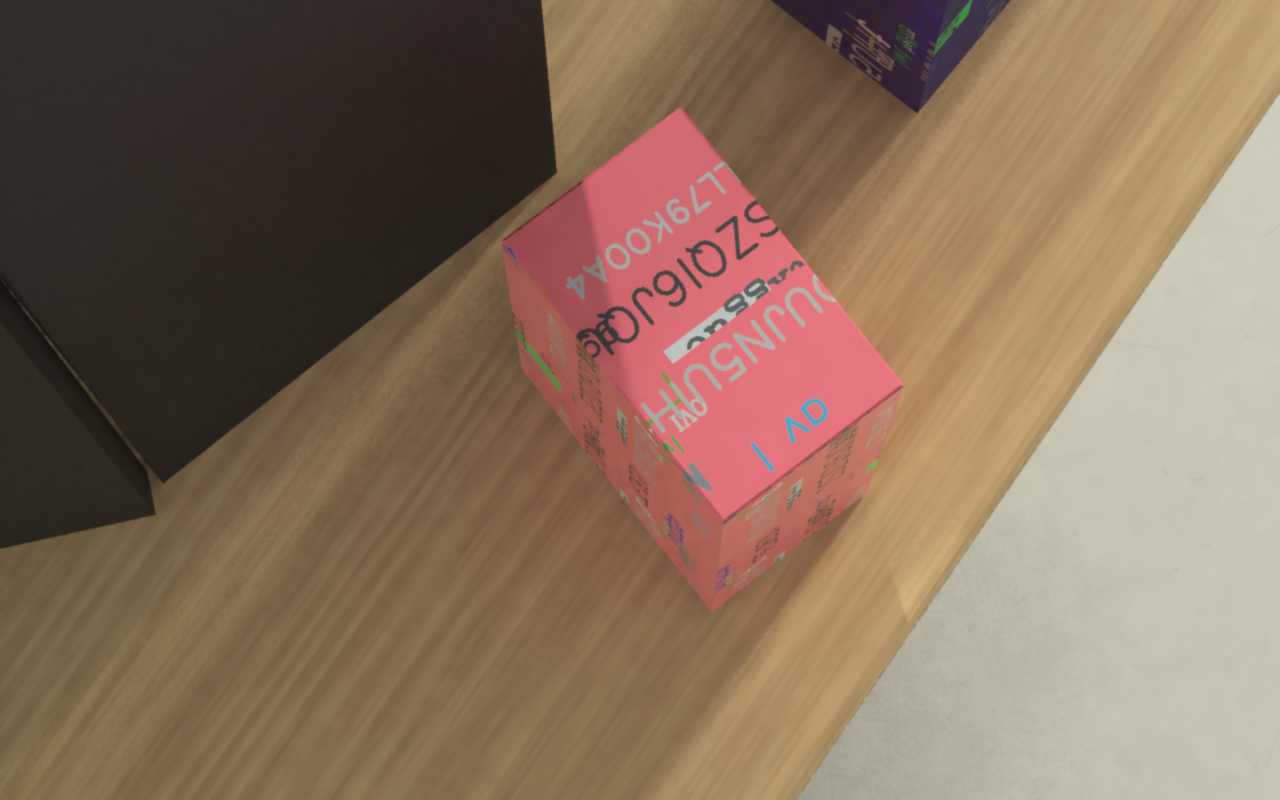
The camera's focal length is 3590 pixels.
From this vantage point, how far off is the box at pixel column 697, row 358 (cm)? about 95.0 cm
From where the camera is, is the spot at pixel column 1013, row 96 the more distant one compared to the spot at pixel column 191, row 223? yes
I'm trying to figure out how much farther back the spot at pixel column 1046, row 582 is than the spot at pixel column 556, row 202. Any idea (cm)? about 105.9 cm
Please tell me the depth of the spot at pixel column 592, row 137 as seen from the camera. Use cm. about 113.6 cm
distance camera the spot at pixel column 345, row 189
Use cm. about 98.0 cm
